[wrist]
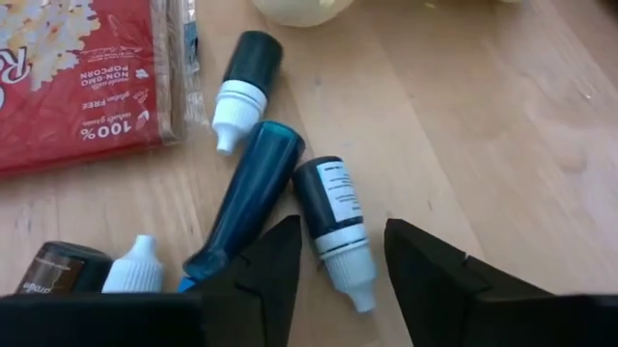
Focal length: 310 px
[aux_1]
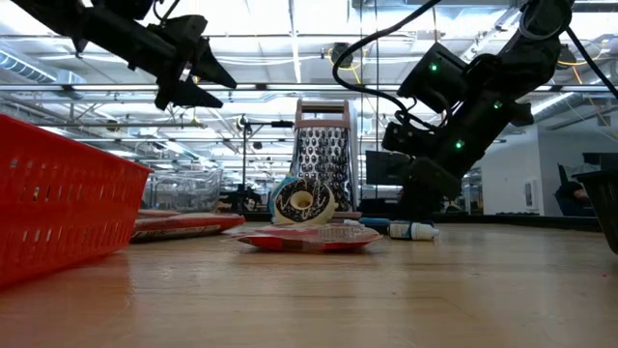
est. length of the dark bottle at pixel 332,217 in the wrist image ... 5.1 centimeters
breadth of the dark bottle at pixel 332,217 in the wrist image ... 1.7 centimeters
